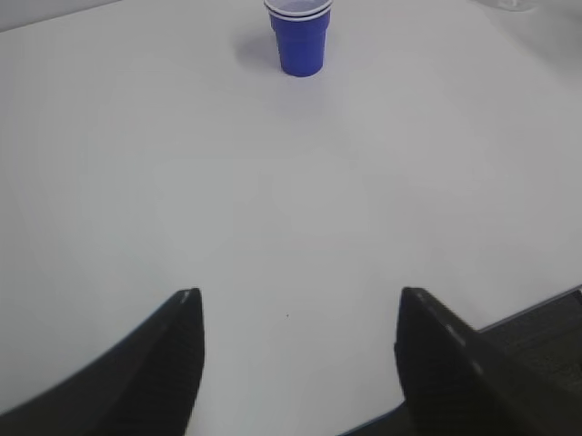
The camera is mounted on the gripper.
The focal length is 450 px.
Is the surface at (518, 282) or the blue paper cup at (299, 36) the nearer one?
surface at (518, 282)
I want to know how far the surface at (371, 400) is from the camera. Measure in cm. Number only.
32.2
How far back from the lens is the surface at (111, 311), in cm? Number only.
37.0
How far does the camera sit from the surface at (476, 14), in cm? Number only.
55.6
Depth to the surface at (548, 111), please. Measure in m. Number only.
0.463
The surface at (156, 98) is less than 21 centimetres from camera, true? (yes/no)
No.
